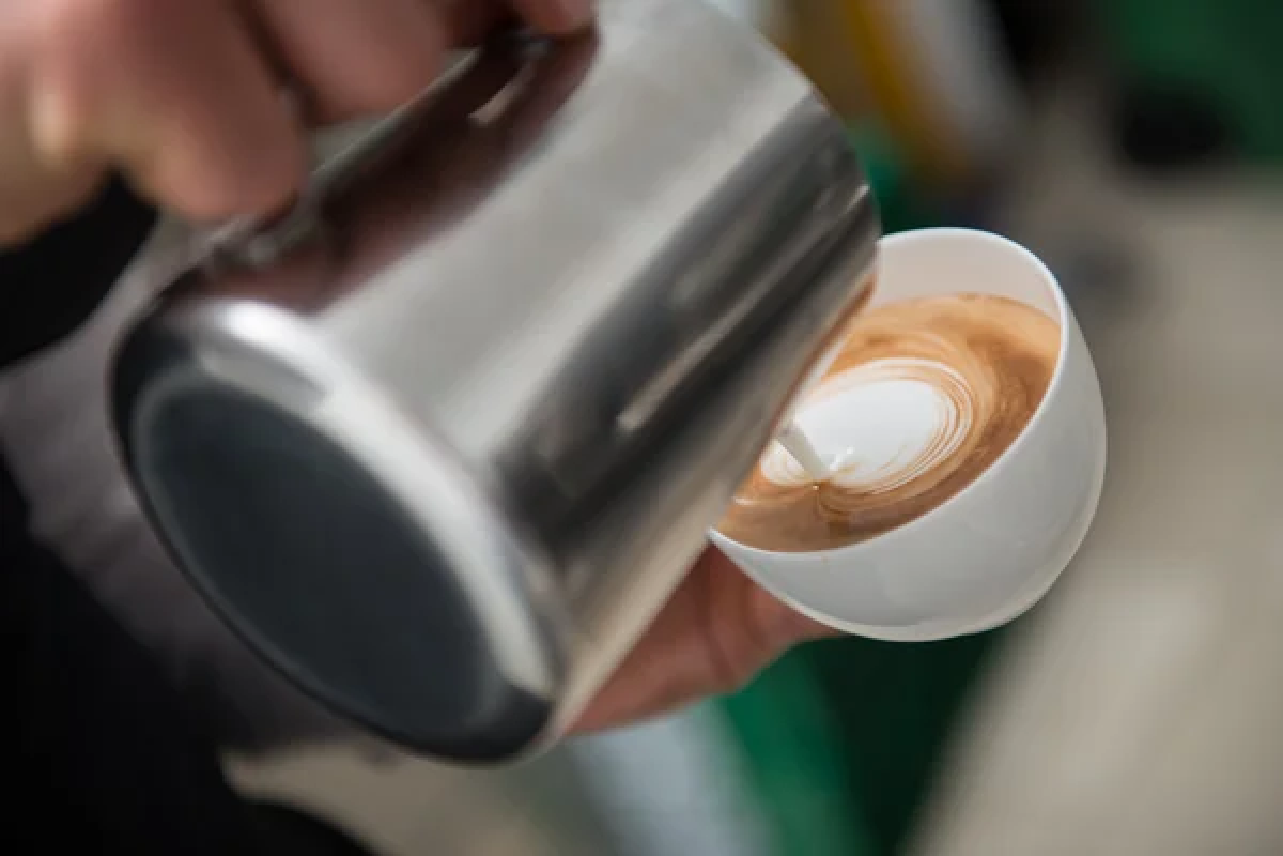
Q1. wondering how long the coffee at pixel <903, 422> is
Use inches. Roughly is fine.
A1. about 3 inches

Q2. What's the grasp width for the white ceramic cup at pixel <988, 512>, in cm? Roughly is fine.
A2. about 8 centimetres

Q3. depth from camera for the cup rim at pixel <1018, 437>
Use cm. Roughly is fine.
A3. about 43 centimetres

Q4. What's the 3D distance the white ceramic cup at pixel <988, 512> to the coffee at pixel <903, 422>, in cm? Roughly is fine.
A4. about 5 centimetres

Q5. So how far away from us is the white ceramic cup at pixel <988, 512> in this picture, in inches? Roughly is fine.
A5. about 17 inches

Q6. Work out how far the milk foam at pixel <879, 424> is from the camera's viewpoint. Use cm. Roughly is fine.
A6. about 48 centimetres

